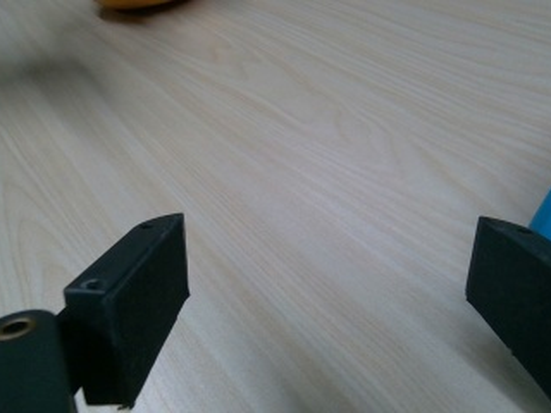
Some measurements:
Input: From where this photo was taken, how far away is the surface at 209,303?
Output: About 16.3 centimetres
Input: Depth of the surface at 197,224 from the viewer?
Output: About 19.3 centimetres
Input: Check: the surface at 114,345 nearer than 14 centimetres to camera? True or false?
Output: True
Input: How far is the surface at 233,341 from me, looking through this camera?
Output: About 15.0 centimetres
